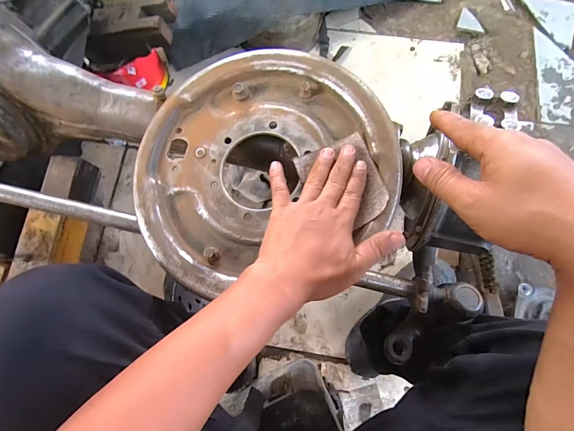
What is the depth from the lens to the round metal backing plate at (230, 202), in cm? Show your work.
Opposite edges: (133, 177), (402, 177)
Physical span across the view ≈ 30.5 cm
Span in the image = 402 - 133 = 269 px
Focal length ≈ 310 px
Distance = focal length × physical span / span in the image = 310 × 30.5 / 269 = 35.1 cm
